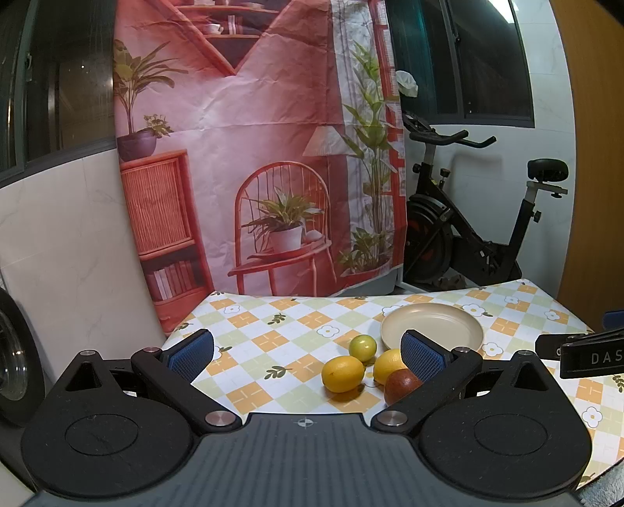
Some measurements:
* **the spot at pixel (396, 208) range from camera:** 55.9 inches
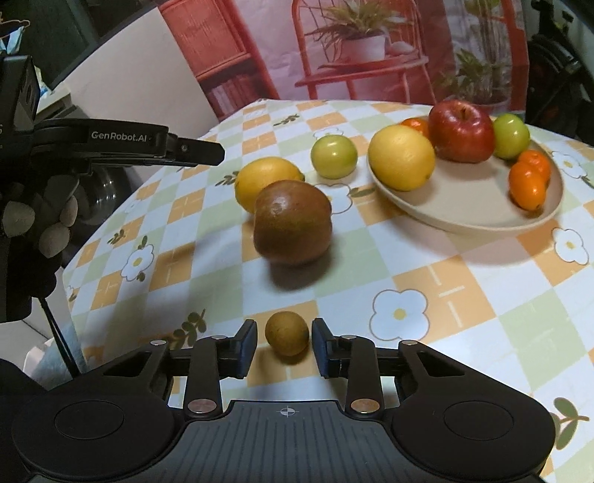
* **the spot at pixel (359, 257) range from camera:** 8.1 inches
